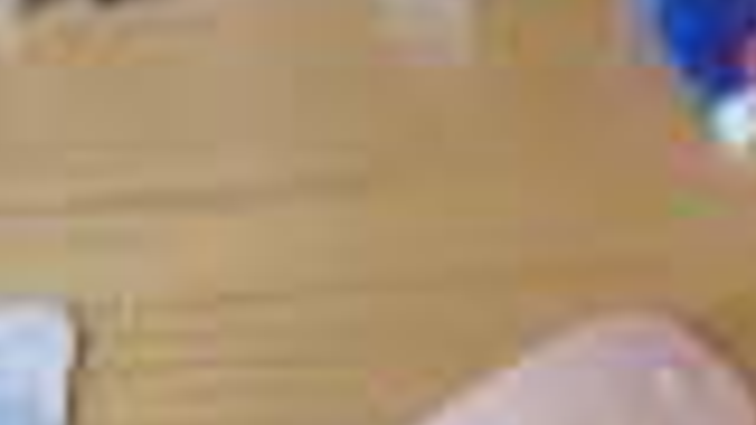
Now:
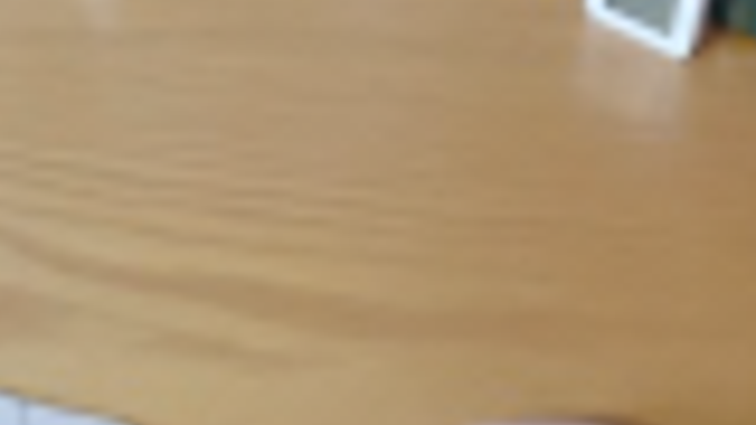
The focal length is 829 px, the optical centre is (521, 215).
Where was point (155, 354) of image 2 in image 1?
[72, 254]
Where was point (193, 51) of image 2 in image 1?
[83, 54]
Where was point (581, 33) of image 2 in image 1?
out of view
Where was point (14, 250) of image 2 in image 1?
out of view
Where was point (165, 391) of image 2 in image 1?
[81, 277]
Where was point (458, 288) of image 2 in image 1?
[300, 165]
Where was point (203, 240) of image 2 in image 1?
[102, 173]
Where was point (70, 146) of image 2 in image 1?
out of view
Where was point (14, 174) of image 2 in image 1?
out of view
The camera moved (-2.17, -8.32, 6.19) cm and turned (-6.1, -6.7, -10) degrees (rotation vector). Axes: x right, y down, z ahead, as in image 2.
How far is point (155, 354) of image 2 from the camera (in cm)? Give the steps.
In image 1: (72, 254)
Lens distortion: too large to triangulate
Depth by eye ≈ 22.9 cm
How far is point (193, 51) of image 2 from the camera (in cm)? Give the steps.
In image 1: (83, 54)
Lens distortion: too large to triangulate
Depth by eye ≈ 30.1 cm
